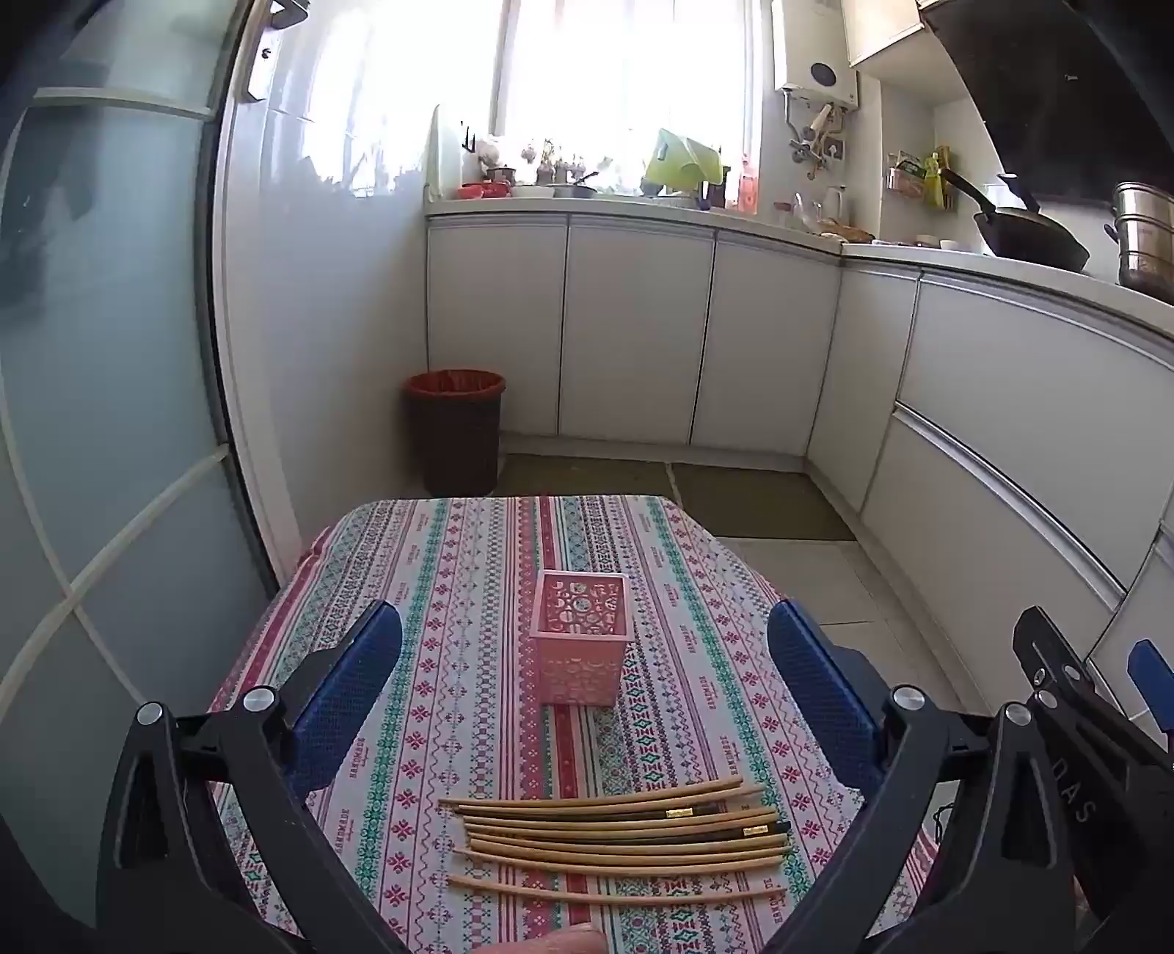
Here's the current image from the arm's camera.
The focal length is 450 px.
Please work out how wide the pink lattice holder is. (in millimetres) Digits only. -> 74
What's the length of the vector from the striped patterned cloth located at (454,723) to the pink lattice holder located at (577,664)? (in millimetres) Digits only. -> 124
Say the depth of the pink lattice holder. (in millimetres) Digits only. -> 334
